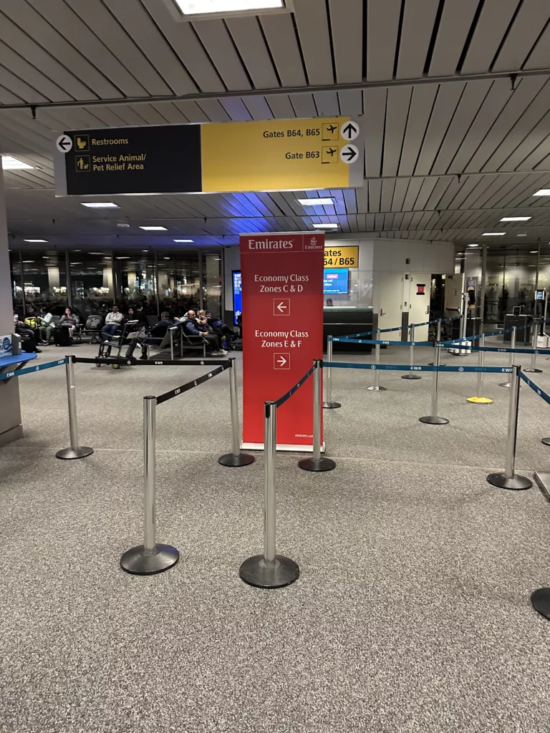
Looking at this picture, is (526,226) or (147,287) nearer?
(526,226)

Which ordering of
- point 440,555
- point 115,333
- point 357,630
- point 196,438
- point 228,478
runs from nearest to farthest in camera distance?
point 357,630 → point 440,555 → point 228,478 → point 196,438 → point 115,333

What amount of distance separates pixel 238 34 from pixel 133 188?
5.61 ft

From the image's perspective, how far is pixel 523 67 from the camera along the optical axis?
12.6ft

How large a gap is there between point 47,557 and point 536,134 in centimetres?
642

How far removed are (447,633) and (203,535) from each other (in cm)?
166

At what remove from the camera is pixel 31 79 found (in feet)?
13.4

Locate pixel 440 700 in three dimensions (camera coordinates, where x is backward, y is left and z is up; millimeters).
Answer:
(-2002, -684, -1379)

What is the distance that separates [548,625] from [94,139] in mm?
5100

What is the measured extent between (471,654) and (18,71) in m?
5.06

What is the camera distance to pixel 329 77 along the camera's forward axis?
4.01 meters

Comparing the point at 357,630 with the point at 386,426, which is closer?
the point at 357,630

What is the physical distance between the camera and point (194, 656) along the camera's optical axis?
2232 millimetres

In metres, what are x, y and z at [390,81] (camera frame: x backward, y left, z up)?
(-4.05, -0.96, 2.38)

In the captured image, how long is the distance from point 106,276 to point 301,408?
16337 mm

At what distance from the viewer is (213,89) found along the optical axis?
4.25 m

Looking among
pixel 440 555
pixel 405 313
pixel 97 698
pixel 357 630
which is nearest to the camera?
pixel 97 698

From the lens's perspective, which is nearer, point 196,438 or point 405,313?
point 196,438

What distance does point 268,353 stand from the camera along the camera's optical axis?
4.87 metres

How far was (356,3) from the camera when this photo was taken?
303cm

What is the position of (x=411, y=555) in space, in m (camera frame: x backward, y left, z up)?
(-3.10, -0.87, -1.21)

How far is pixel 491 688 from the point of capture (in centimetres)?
206

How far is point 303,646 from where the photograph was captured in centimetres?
230
